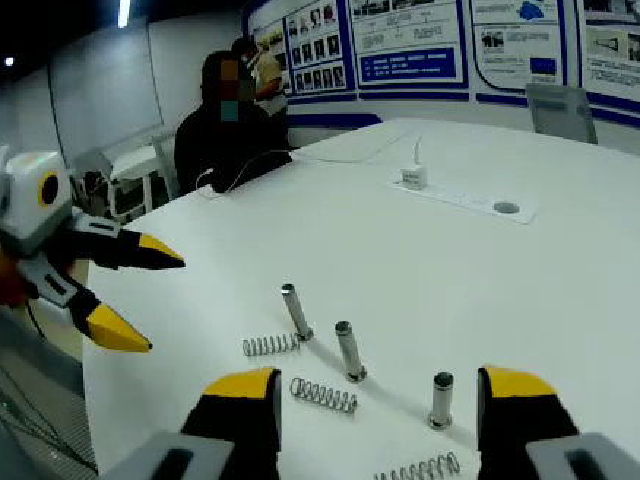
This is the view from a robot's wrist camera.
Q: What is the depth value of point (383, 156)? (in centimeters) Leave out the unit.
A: 72.1
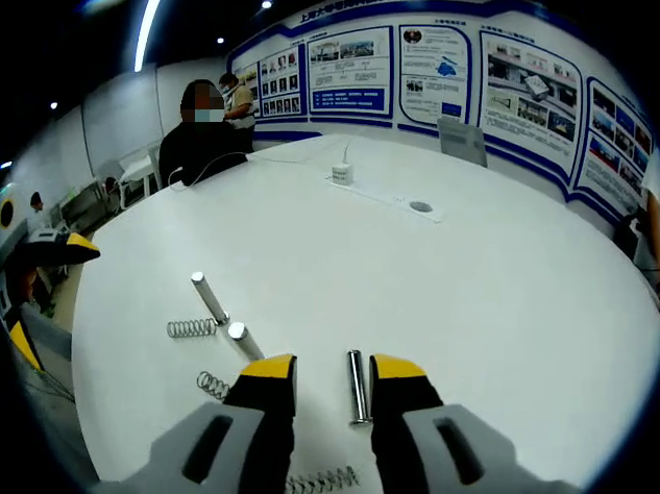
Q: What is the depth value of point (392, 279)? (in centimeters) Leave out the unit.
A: 22.4
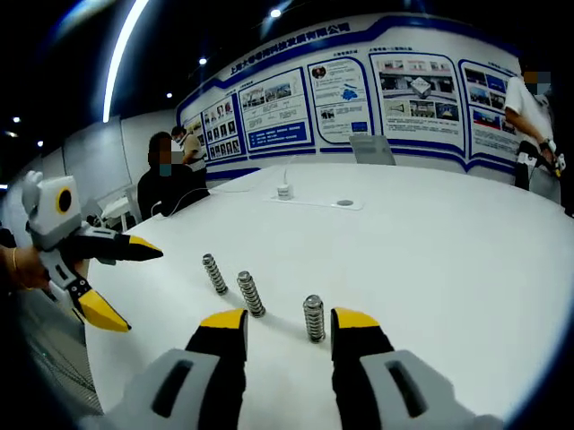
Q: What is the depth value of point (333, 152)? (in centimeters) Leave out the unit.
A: 215.5
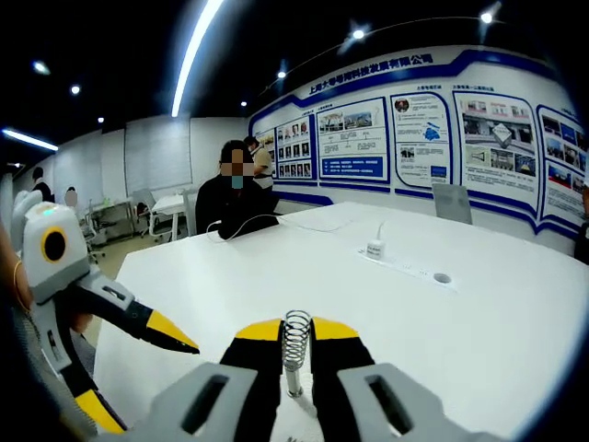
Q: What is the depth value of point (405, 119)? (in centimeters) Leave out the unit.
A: 163.8
